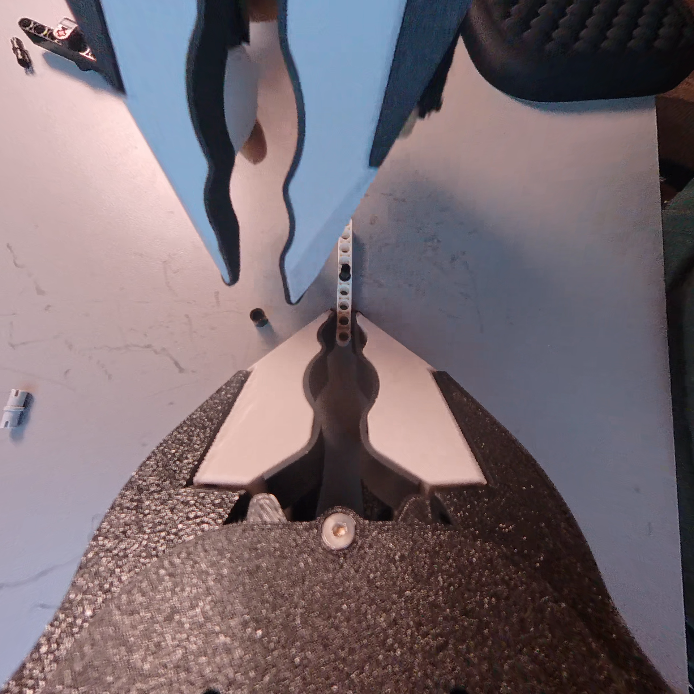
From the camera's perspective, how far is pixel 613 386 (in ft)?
0.54

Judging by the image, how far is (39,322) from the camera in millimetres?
136

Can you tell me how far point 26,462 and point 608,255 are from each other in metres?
0.33

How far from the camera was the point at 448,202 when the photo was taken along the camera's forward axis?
0.18 m

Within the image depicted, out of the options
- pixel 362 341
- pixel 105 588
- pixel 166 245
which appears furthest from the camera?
pixel 166 245

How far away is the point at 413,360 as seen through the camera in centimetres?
10.2

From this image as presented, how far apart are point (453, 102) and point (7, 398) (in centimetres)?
29.9

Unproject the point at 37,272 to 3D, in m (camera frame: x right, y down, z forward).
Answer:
(-0.150, -0.036, 0.141)

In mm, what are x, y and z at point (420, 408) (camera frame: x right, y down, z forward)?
(21, 17, 83)

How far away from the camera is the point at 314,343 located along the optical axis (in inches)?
4.38

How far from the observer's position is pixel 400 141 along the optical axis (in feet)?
0.61

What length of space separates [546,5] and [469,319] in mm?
232

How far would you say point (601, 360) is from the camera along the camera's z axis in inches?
6.58

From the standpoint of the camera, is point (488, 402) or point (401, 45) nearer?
point (401, 45)

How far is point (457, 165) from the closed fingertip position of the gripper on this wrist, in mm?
128

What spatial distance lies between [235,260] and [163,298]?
5.3cm

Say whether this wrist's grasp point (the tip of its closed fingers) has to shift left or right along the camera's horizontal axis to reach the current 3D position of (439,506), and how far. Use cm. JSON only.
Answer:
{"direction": "right", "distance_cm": 1.9}

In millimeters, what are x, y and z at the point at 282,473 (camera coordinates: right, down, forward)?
(-15, 29, 66)

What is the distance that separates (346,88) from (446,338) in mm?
120

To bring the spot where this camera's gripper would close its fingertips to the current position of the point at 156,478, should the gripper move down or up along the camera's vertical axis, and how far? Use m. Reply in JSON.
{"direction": "down", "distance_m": 0.043}

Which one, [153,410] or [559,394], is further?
[559,394]

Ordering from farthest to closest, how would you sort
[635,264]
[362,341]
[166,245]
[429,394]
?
[635,264]
[166,245]
[362,341]
[429,394]

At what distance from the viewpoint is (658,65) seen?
0.677 ft

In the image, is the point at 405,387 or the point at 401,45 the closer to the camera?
the point at 401,45

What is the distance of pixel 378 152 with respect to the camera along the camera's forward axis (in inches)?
3.09

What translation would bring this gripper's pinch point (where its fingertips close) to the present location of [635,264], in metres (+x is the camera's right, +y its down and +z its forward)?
(0.183, -0.038, 0.032)

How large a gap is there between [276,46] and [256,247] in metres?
0.14
